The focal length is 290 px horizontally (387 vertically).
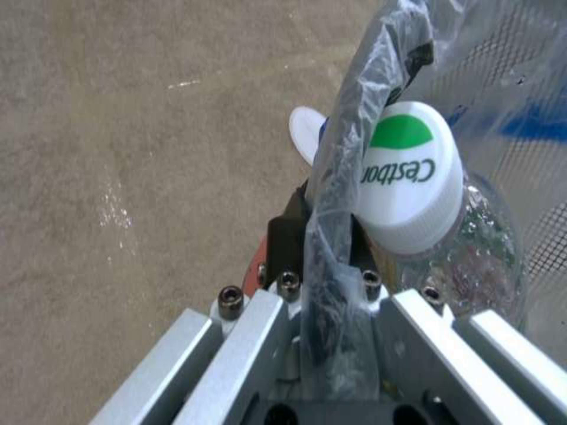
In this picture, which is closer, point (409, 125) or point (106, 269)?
point (409, 125)

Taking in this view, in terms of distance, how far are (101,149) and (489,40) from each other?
53.2cm

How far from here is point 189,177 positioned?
50.5 cm

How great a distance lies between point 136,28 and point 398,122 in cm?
67.7

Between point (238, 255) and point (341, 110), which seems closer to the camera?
point (341, 110)

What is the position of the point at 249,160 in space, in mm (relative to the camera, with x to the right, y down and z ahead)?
(-64, -74, 554)

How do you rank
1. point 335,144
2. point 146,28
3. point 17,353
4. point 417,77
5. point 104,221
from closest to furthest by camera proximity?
point 335,144
point 417,77
point 17,353
point 104,221
point 146,28

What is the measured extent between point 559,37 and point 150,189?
1.611ft

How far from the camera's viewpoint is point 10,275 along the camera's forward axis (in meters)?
0.374

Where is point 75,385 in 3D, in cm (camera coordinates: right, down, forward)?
(-25.1, 15.8, 34.5)

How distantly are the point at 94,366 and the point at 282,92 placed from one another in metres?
0.521

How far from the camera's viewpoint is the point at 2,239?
1.275ft

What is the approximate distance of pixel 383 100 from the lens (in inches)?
4.52

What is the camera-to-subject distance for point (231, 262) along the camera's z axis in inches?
18.14

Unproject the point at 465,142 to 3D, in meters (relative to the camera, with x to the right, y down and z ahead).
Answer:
(0.118, -0.034, 0.185)

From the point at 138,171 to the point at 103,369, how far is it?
0.237 m

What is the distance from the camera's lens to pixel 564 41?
5.55 inches

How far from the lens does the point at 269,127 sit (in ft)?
1.983

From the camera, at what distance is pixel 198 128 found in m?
0.554

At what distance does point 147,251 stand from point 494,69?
43.6 cm

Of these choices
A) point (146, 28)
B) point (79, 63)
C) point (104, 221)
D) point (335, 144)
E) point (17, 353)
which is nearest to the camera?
point (335, 144)

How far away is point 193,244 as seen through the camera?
0.457m

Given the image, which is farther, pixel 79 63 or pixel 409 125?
pixel 79 63
